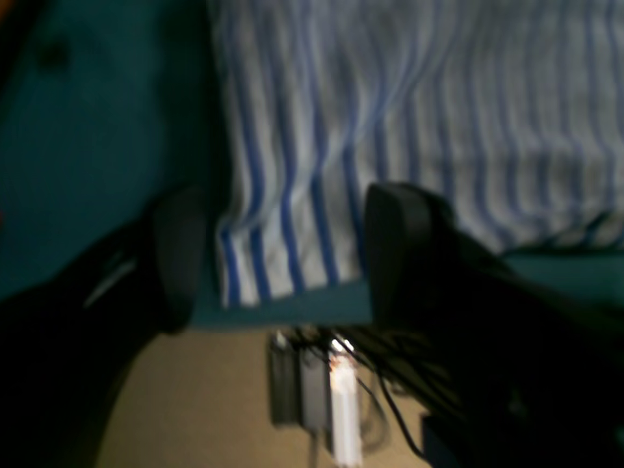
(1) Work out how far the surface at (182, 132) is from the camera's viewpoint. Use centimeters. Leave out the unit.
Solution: 17.7
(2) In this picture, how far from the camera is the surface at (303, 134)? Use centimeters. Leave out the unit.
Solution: 17.5
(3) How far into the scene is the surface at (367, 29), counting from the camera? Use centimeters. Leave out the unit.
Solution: 19.2
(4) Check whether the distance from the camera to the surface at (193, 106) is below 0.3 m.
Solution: Yes
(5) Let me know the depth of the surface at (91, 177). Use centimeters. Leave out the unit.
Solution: 16.8
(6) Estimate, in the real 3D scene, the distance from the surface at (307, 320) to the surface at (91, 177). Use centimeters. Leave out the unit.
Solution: 12.9
